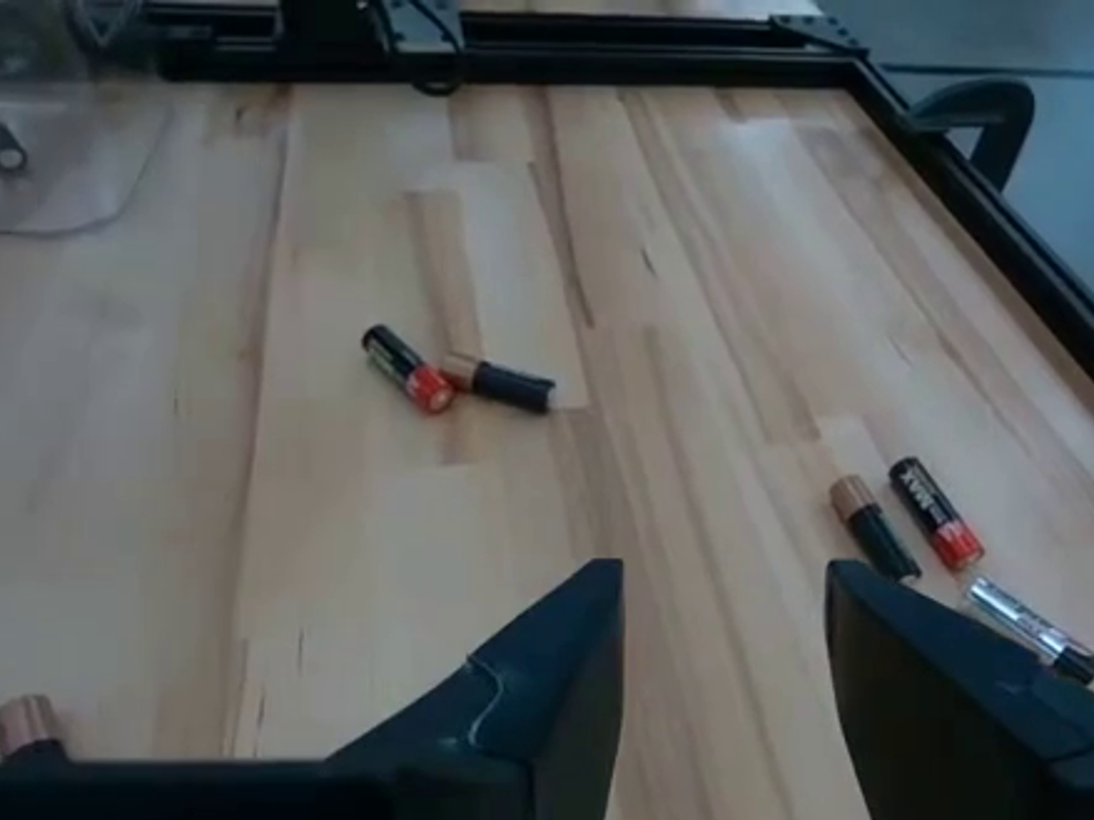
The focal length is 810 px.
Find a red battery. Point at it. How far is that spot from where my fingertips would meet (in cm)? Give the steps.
Where the fingertips would meet: at (720, 591), depth ≈ 10.9 cm
Red battery: at (943, 524), depth ≈ 31.0 cm
Ahead = object depth − fingertip depth = 31.0 − 10.9 = 20.1 cm
Right of the fingertips ≈ 10.5 cm
Down from the fingertips ≈ 0.9 cm
Straight-line distance = √(ahead² + right² + down²) = √(20.1² + 10.5² + 0.9²) = 22.7 cm
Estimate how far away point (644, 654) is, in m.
0.271
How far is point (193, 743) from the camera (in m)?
0.235
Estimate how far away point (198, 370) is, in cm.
33.4
